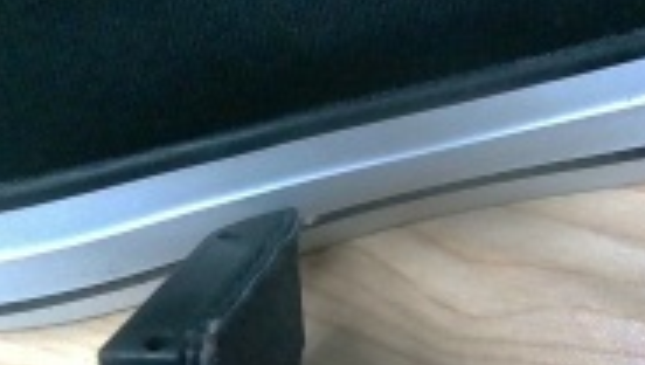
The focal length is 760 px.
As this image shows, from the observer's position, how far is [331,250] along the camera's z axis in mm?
119

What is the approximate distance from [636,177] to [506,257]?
2.4 cm

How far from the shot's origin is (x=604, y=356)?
0.102 metres

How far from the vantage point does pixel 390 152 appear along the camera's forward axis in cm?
9.7

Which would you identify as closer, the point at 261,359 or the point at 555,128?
the point at 261,359

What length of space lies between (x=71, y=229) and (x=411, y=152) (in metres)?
0.042

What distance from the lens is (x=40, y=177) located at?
0.301 feet

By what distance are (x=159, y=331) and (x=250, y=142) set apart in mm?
31

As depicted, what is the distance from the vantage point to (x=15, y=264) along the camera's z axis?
99mm

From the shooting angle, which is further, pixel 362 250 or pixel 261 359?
pixel 362 250

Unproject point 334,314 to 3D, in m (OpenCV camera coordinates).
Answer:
(0.002, 0.019, 0.113)

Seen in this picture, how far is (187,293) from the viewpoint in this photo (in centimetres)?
7.4

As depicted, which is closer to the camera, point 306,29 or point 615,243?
point 306,29

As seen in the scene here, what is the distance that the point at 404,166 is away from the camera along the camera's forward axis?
0.101 metres

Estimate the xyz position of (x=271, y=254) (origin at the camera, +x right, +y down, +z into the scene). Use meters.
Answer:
(-0.005, 0.008, 0.082)

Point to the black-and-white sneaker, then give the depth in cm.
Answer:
(247,5), 8.6 cm

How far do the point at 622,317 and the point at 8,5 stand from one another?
0.280ft

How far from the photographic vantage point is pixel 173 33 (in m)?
0.086
